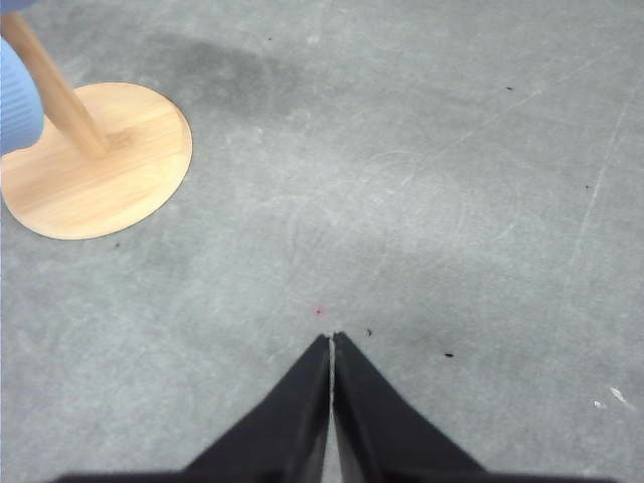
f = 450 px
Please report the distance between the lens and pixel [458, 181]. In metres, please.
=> ~0.359 metres
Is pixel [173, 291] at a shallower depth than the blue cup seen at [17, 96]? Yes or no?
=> No
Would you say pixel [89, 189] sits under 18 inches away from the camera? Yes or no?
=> Yes
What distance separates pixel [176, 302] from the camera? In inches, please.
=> ~12.5 inches
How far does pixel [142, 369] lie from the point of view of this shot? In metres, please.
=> ~0.298 metres
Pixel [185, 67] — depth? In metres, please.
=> ~0.423 metres
